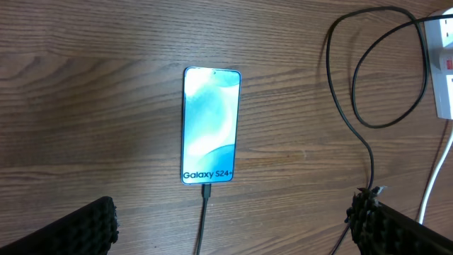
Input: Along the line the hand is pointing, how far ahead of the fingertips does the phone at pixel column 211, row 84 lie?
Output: 22.2 cm
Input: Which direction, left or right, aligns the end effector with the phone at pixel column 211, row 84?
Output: left
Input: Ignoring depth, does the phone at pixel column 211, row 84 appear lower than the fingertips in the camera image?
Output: no
